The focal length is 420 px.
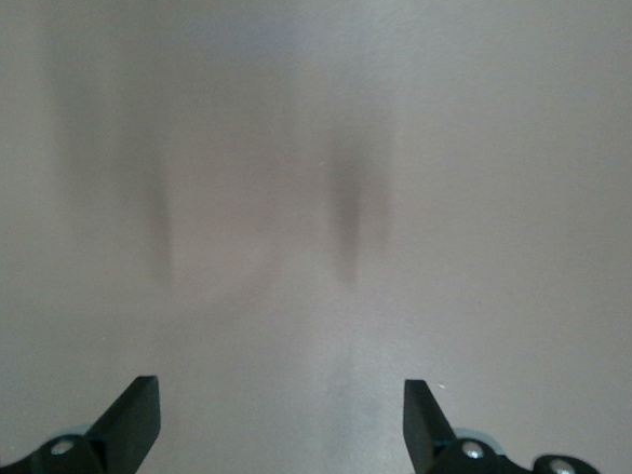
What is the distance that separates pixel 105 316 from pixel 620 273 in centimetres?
25.7

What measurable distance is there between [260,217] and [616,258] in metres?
0.177

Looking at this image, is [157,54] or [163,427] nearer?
[157,54]

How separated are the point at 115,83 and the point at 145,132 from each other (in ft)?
0.082

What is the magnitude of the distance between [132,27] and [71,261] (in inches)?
4.44

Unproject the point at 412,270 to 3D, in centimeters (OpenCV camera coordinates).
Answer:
(4.7, 1.6, 20.5)

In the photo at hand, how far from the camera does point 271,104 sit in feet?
0.627

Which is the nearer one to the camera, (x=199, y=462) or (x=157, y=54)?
(x=157, y=54)

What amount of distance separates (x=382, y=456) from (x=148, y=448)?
0.131 m

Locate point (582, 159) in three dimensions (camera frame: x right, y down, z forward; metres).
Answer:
(0.127, -0.037, 0.199)

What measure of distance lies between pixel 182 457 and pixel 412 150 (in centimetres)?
19.5

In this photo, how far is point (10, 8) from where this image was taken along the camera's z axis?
182 millimetres

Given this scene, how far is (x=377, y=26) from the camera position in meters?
0.187

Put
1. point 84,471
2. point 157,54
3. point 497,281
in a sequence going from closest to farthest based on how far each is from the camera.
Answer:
point 84,471, point 157,54, point 497,281

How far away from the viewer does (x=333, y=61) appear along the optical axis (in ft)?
0.620

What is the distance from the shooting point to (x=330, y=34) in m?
0.187

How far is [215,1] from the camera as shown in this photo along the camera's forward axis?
0.183 m

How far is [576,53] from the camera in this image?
0.191 metres

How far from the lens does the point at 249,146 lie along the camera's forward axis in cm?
19.4

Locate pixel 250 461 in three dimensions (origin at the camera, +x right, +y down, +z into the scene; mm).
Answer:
(-35, 118, 219)

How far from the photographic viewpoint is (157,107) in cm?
19.0

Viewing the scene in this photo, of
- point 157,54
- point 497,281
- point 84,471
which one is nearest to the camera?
point 84,471

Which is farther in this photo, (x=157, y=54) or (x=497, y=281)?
(x=497, y=281)
